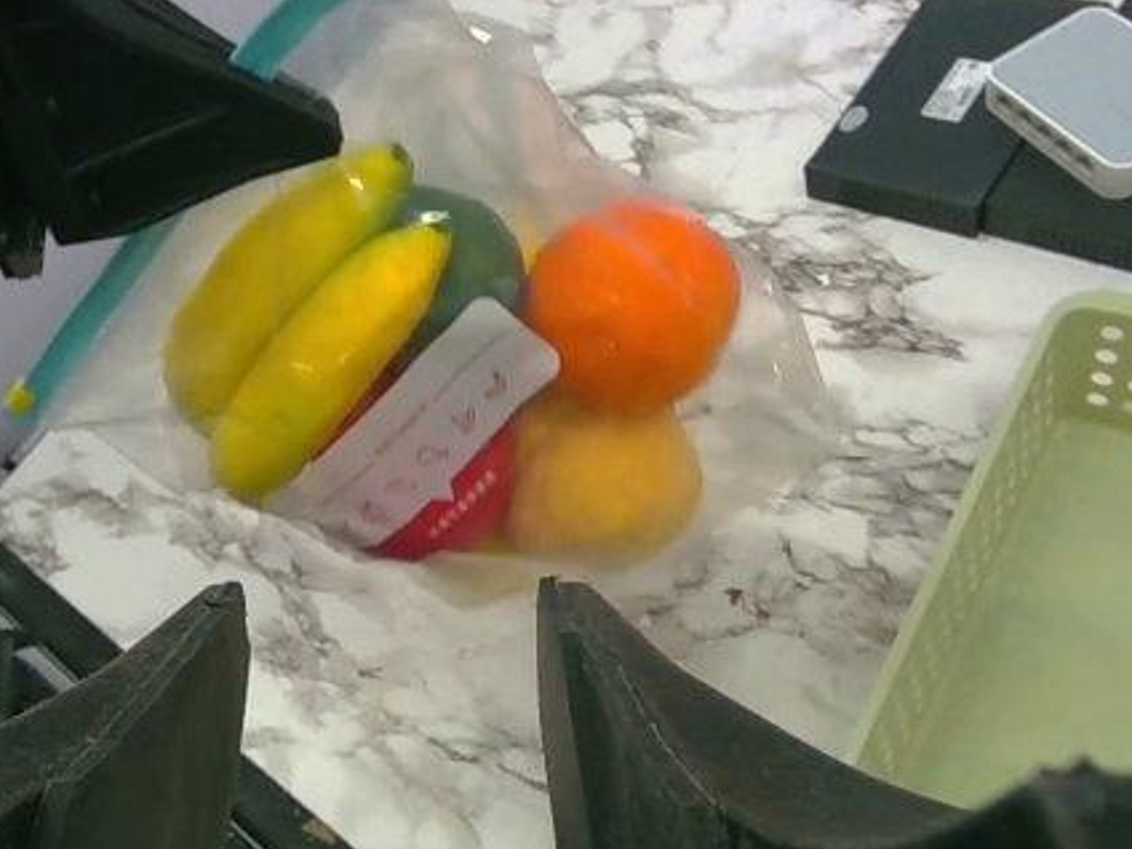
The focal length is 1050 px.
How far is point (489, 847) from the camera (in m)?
0.50
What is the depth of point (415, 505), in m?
0.34
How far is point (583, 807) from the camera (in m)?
0.11
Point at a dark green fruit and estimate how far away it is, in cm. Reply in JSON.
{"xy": [487, 265], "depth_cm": 32.9}
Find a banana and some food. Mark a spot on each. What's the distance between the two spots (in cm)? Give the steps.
Banana: at (343, 201), depth ≈ 31.6 cm
Food: at (634, 292), depth ≈ 32.7 cm
Offset in the image plane ≈ 9.3 cm
Depth offset = 32.7 − 31.6 = 1.1 cm
Total distance = √(offset in the image plane² + depth offset²) = √(9.3² + 1.1²) = 9.4 cm
